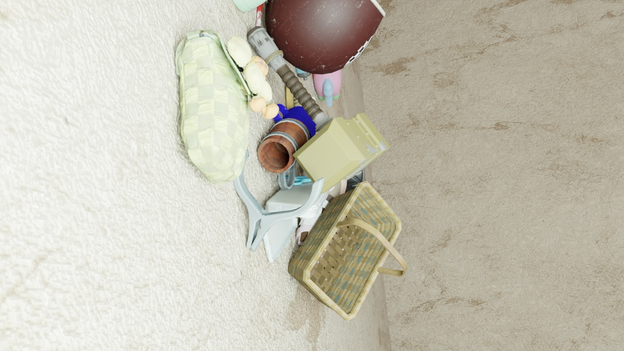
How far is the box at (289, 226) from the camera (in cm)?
85.3
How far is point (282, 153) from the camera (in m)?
0.807
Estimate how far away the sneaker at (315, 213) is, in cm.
99.9
